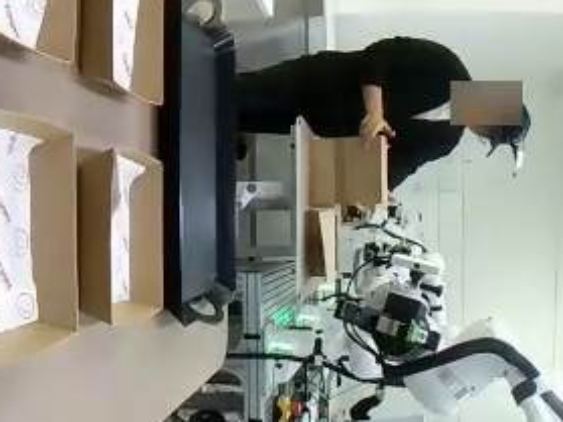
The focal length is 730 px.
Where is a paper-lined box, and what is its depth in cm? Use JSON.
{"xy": [116, 180], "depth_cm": 59.3}
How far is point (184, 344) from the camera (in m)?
0.940
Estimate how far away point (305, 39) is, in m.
4.094
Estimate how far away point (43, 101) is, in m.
0.539
